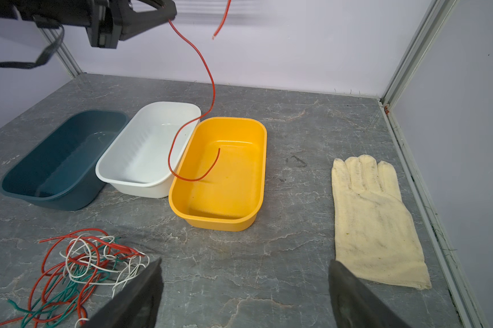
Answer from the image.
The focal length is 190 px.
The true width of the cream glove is 14.5 centimeters.
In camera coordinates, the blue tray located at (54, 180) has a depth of 43.9 centimeters.
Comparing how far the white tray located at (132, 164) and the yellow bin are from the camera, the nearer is the yellow bin.
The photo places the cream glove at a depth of 32.4 centimeters.
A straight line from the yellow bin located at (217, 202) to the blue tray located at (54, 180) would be 38.8 centimeters long.
